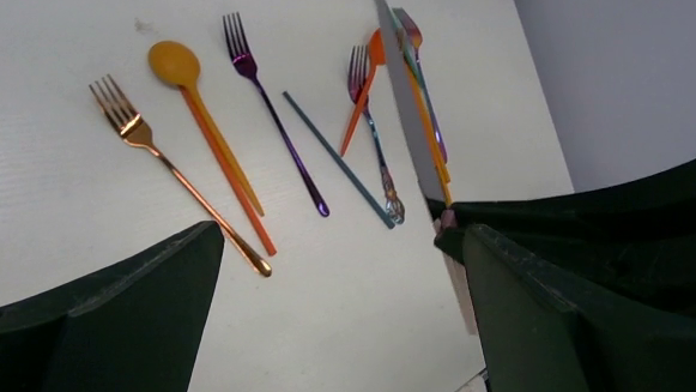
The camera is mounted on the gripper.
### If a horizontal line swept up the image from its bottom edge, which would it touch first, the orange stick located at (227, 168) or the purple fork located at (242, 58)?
the orange stick

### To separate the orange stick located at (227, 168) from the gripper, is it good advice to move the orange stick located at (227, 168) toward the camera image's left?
yes

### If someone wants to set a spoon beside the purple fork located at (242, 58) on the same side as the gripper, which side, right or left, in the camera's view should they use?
right

